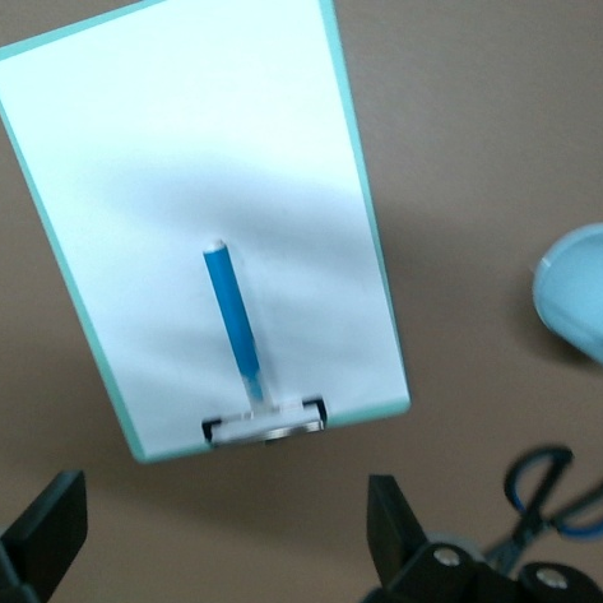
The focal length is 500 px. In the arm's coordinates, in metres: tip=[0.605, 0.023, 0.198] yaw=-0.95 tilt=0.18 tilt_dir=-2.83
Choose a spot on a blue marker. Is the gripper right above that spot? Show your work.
Blue marker: at (217, 258)
Where the gripper would land: (261, 313)
Gap right in the picture ≈ -0.028 m
Gap up in the picture ≈ 0.041 m
Picture right, in the arm's axes = (cos(yaw), sin(yaw)) = (cos(-0.95), sin(-0.95)) = (0.582, -0.813)
Picture up, in the arm's axes = (-sin(yaw), cos(yaw)) = (0.813, 0.582)
Move = gap right · picture right + gap up · picture up = -0.028 · (0.582, -0.813) + 0.041 · (0.813, 0.582) = (0.017, 0.047) m
Target = tip + move = (0.605, 0.023) + (0.017, 0.047) = (0.622, 0.070) m
Length of the move = √(0.017² + 0.047²) = 0.050 m
Lined up (within 0.02 m)? 0.050 ≥ 0.02, so no
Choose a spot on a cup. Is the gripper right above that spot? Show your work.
Cup: at (602, 279)
Where the gripper would land: (261, 313)
Gap right in the picture ≈ 0.193 m
Gap up in the picture ≈ 0.040 m
Picture right, in the arm's axes = (cos(yaw), sin(yaw)) = (cos(-0.95), sin(-0.95)) = (0.582, -0.813)
Picture up, in the arm's axes = (-sin(yaw), cos(yaw)) = (0.813, 0.582)
Move = gap right · picture right + gap up · picture up = 0.193 · (0.582, -0.813) + 0.040 · (0.813, 0.582) = (0.145, -0.134) m
Target = tip + move = (0.605, 0.023) + (0.145, -0.134) = (0.750, -0.111) m
Length of the move = √(0.145² + (-0.134)²) = 0.197 m
Lined up (within 0.02 m)? 0.197 ≥ 0.02, so no
